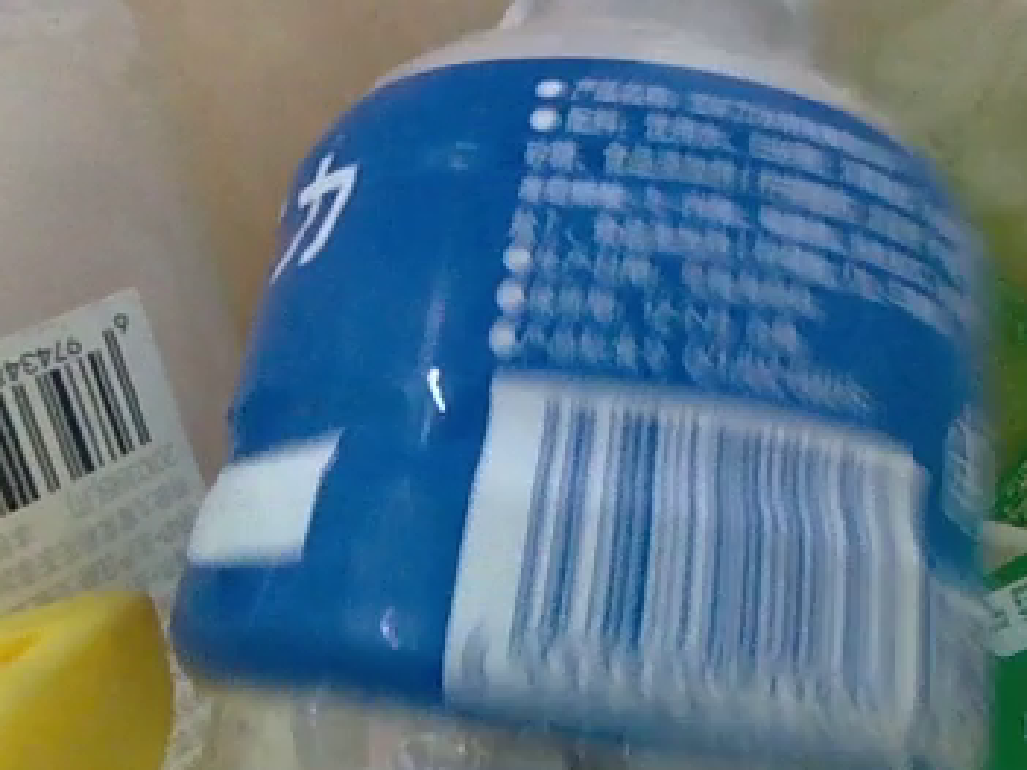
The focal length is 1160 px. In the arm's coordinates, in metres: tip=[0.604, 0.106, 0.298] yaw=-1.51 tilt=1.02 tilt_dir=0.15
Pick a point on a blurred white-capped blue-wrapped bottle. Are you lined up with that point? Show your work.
Blurred white-capped blue-wrapped bottle: at (610, 382)
Going straight down, the gripper lands at: (615, 659)
Gap right in the image ≈ 0.004 m
Gap up in the image ≈ 0.011 m
Image right, in the arm's axes = (cos(yaw), sin(yaw)) = (cos(-1.51), sin(-1.51)) = (0.061, -0.998)
Image up, in the arm's axes = (-sin(yaw), cos(yaw)) = (0.998, 0.061)
Move = gap right × image right + gap up × image up = 0.004 × (0.061, -0.998) + 0.011 × (0.998, 0.061) = (0.011, -0.003) m
Target = tip + move = (0.604, 0.106) + (0.011, -0.003) = (0.615, 0.103) m
Length of the move = √(0.011² + (-0.003)²) = 0.011 m
Lined up (within 0.02 m)? 0.011 < 0.02, so yes
